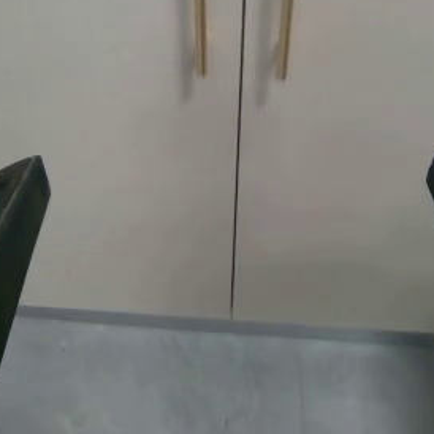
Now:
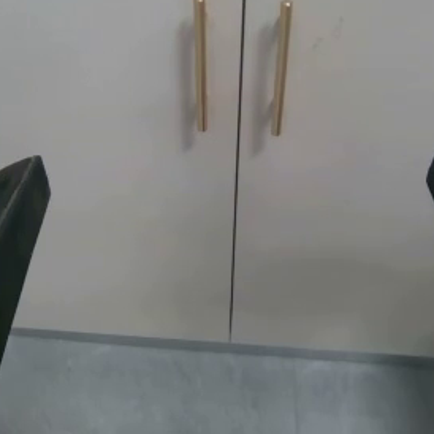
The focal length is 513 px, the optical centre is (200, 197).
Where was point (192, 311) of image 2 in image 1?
[191, 284]
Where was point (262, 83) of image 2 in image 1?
[266, 23]
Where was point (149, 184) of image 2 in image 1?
[145, 142]
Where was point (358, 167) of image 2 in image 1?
[369, 119]
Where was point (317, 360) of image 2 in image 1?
[322, 340]
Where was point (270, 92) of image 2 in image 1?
[274, 34]
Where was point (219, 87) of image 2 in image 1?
[220, 29]
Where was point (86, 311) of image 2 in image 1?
[80, 285]
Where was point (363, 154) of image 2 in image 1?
[375, 105]
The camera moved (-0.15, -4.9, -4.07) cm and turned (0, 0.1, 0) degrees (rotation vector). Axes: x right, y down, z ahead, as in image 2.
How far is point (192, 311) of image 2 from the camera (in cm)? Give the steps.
Same point in image 1: (191, 284)
Lens distortion: small
With the camera's turn undone = (191, 284) rotated by (0, -0.1, 0) degrees = (190, 284)
Disparity in y = 284 − 311 = -27 px
Pixels from centre = 284 − 197 = 87 px
Depth = (focal length × move down − pixels from centre × move ahead) ÷ disparity = (513 × (-4.9) − 87 × (-4.07)) ÷ (-27) = (-2513.7 − (-354.09)) ÷ (-27) = -2159.61 ÷ (-27) = 80.0 cm
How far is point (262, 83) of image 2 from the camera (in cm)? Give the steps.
Same point in image 1: (266, 23)
Lens distortion: small
With the camera's turn undone = (266, 23) rotated by (0, -0.1, 0) degrees = (265, 23)
Disparity in y = 23 − 83 = -60 px
Pixels from centre = 23 − 197 = -174 px
Depth = (focal length × move down − pixels from centre × move ahead) ÷ disparity = (513 × (-4.9) − (-174) × (-4.07)) ÷ (-60) = (-2513.7 − 708.18) ÷ (-60) = -3221.88 ÷ (-60) = 53.7 cm
